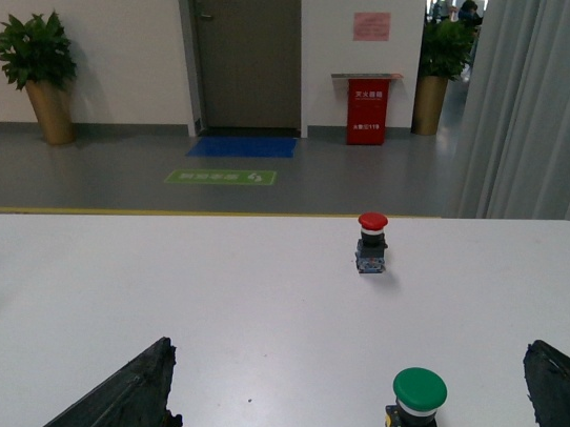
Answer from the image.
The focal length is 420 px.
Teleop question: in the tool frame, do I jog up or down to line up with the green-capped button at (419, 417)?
down
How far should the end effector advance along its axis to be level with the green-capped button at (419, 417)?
12.0 cm
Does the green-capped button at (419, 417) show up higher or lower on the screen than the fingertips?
lower
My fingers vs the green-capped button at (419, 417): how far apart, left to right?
6.9 cm right
